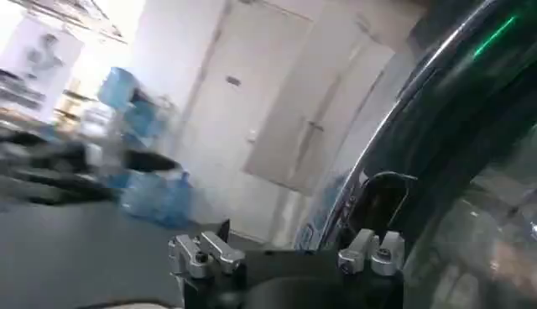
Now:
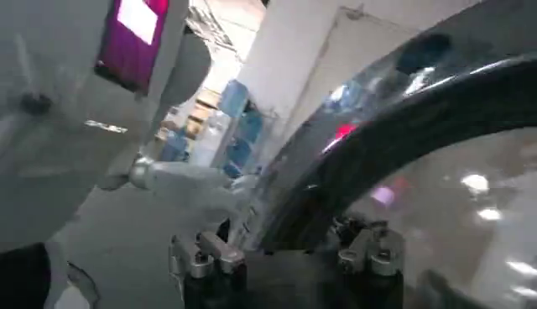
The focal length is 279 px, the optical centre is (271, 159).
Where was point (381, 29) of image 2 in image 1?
[274, 15]
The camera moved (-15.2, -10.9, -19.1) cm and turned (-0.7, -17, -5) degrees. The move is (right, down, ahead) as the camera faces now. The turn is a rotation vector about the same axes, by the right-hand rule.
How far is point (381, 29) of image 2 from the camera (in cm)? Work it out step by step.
In image 1: (274, 15)
Lens distortion: small
With the camera's turn undone = (274, 15) rotated by (0.7, 17, 5) degrees = (374, 7)
Shift in y = 7 - 29 = -22 px
Pixels from centre = 7 - 159 = -152 px
Depth = (focal length × move down - pixels from centre × move ahead) / shift = (279 × (-10.9) - (-152) × (-19.1)) / (-22) = (-3041.1 - 2903.2) / (-22) = -5944.3 / (-22) = 270.2 cm
